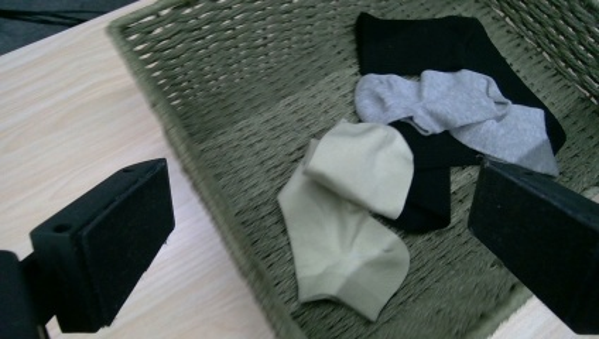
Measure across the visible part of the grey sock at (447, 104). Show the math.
Physical size: about 17.9 cm
Endpoints: (361, 79), (547, 133)
Apparent size = sqrt((547 - 361)^2 + (133 - 79)^2) = 194 px
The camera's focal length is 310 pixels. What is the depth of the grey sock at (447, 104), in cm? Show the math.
Depth = focal length * physical size / apparent size = 310 * 17.9 / 194 = 28.6 cm
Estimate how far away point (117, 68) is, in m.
0.322
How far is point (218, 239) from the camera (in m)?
0.264
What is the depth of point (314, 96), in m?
0.310
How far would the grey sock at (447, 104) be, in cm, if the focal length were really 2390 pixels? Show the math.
Depth = focal length * physical size / apparent size = 2390 * 17.9 / 194 = 220.5 cm
